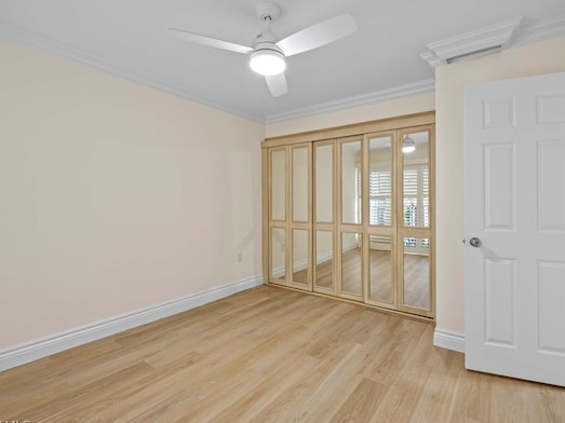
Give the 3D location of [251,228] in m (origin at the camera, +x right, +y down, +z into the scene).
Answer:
(-0.44, 0.24, 4.29)

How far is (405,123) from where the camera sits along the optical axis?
3.11 m

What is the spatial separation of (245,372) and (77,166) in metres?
2.24

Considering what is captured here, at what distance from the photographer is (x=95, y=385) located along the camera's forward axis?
2121 mm

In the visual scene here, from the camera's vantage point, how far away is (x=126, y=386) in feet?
6.87

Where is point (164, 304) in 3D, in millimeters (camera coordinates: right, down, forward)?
(-1264, 1015, 3283)

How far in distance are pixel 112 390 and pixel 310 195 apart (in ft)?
9.30

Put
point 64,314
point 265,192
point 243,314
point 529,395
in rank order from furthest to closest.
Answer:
point 265,192
point 243,314
point 64,314
point 529,395

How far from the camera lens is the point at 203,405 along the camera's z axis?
1.87m

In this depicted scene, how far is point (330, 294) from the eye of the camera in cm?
382

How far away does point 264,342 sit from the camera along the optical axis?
2642 millimetres

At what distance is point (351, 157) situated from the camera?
3625mm

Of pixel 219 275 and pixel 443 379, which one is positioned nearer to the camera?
pixel 443 379

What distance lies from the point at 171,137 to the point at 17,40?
4.37 feet

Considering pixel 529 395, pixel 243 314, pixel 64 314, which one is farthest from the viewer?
pixel 243 314

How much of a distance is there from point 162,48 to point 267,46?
110cm

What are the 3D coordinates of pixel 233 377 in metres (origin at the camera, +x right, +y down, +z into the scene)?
(-0.34, 1.20, 2.15)

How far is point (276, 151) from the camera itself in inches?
171

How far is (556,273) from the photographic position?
1.84m

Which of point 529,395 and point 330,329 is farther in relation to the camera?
point 330,329

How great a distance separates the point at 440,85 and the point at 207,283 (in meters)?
3.28

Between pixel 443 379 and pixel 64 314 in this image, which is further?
pixel 64 314

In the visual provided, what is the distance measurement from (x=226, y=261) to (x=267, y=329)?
1301 millimetres
